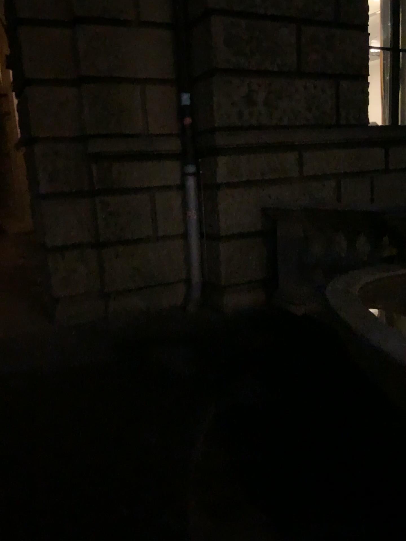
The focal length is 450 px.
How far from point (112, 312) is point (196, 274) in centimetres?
97

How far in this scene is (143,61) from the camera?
4.30 m

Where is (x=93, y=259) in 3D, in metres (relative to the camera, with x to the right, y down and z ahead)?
(-1.09, -0.05, 4.52)

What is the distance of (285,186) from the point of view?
466 cm

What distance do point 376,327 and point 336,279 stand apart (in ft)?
2.43

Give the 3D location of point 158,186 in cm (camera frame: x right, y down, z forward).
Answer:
(-44, -80, 458)

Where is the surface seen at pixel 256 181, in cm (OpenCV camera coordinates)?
(54, -83, 453)

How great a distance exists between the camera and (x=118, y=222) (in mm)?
4508

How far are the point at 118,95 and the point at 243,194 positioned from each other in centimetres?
152

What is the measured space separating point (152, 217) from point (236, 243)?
0.90 meters

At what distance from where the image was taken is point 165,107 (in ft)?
14.6

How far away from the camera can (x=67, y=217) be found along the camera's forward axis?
4.37m

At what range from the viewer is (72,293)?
4535 millimetres

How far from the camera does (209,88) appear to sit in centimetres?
421

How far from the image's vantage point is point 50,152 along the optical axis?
4.22 m

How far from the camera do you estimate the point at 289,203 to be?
4688mm

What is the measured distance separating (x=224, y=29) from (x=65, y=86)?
1.55m

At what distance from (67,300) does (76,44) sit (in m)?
2.41
